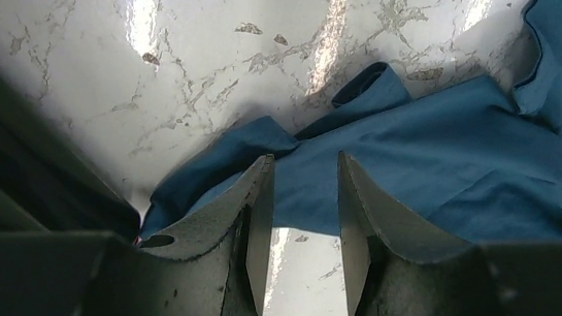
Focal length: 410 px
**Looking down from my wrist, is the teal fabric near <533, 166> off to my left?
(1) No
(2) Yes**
1

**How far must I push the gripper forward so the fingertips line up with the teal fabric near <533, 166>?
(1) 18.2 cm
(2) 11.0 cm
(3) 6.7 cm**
3

